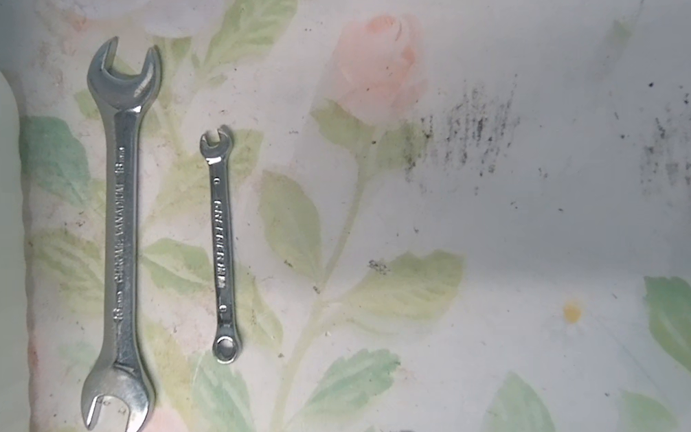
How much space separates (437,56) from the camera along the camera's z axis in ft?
0.71

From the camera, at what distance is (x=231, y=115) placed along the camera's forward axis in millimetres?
213

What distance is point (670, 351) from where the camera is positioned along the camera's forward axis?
0.21 m

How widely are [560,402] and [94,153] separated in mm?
232

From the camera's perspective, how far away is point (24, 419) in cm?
19.4

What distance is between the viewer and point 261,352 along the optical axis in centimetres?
20.9

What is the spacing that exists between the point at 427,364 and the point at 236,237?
98 millimetres

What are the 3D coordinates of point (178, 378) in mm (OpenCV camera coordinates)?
(-77, 69, 207)

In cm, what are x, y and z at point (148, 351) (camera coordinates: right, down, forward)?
(-9.2, 5.9, 20.7)

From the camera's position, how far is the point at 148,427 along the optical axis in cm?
20.6

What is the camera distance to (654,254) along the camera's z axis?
0.21 meters

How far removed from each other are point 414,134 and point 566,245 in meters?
0.08

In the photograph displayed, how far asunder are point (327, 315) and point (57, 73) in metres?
0.17

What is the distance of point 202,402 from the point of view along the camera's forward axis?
0.679 ft

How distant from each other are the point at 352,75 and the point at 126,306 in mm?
145

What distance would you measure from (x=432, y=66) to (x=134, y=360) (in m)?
0.18

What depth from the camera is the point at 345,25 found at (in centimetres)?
21.6

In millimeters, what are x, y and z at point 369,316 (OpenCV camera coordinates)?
(9, 41, 211)
